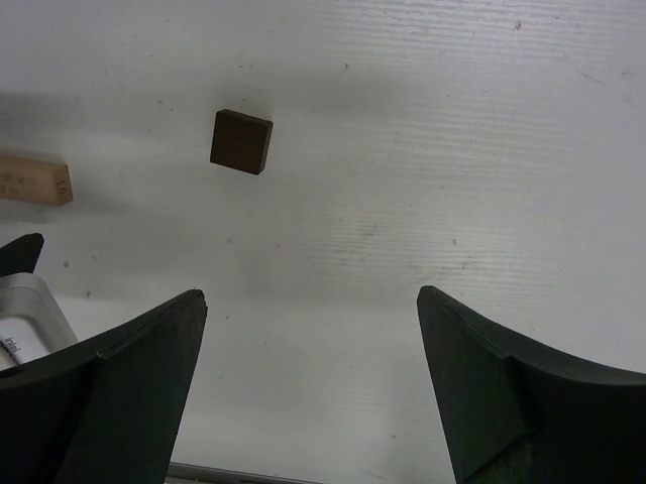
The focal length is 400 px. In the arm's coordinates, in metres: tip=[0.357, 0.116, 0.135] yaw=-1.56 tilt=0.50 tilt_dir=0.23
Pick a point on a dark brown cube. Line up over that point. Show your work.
Dark brown cube: pixel (242, 141)
Going straight down, the gripper lands at: (337, 210)
Offset right in the picture: about -0.052 m
Offset up in the picture: about 0.045 m
Picture right, in the arm's axes = (cos(yaw), sin(yaw)) = (cos(-1.56), sin(-1.56)) = (0.011, -1.000)
Picture up, in the arm's axes = (-sin(yaw), cos(yaw)) = (1.000, 0.011)
Move = offset right * picture right + offset up * picture up = -0.052 * (0.011, -1.000) + 0.045 * (1.000, 0.011) = (0.044, 0.052) m
Goal = tip + move = (0.357, 0.116) + (0.044, 0.052) = (0.401, 0.168) m
Length of the move = sqrt(0.044^2 + 0.052^2) = 0.068 m
Lined up to begin with (within 0.02 m)? 0.068 >= 0.02, so no
